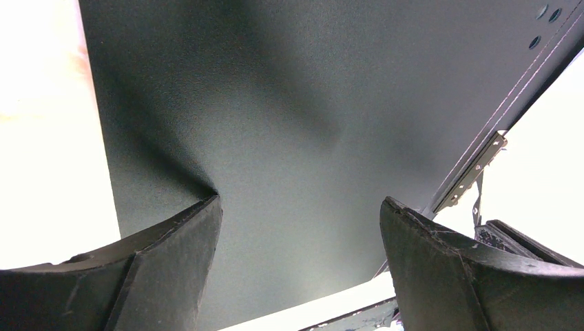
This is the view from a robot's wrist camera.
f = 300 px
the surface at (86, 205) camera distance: 12.3 cm
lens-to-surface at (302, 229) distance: 20.8 cm
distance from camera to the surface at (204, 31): 9.8 cm
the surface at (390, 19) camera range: 12.5 cm
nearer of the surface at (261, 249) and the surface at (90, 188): the surface at (90, 188)
